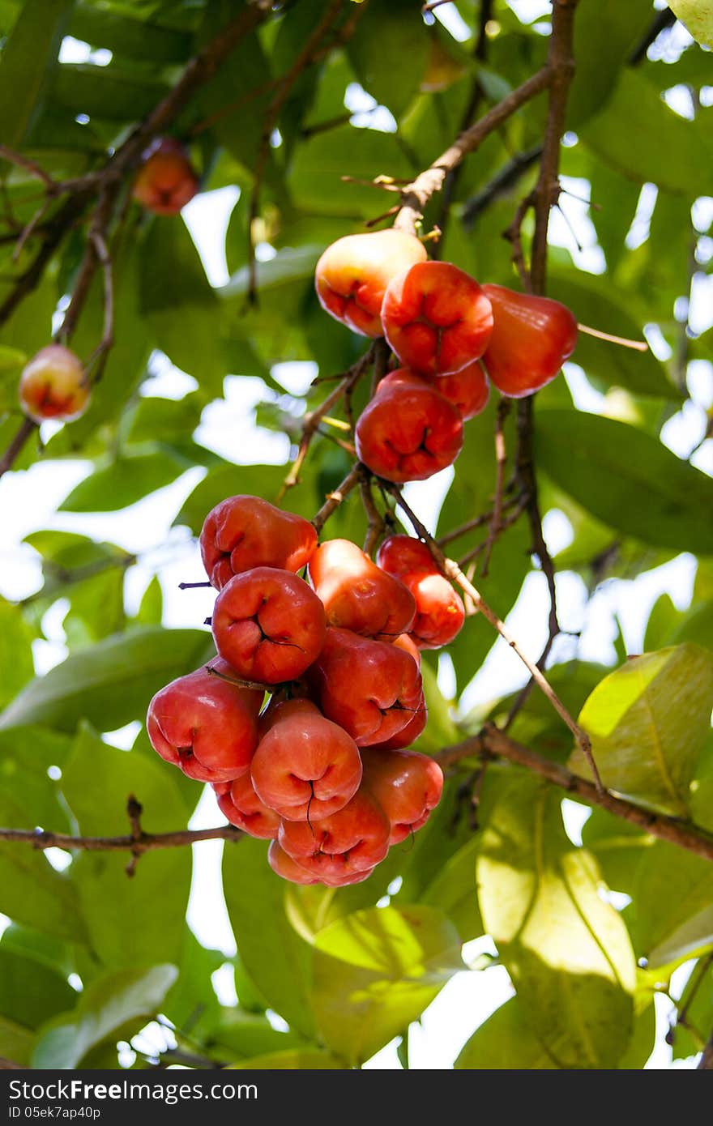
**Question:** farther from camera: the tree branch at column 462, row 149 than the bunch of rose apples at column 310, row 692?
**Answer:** yes

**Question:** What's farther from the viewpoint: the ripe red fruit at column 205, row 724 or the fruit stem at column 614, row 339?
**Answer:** fruit stem

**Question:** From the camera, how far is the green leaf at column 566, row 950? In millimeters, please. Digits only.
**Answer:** 916

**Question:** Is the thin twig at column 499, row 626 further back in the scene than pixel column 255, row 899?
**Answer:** no

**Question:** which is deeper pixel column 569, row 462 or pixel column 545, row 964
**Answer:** pixel column 569, row 462

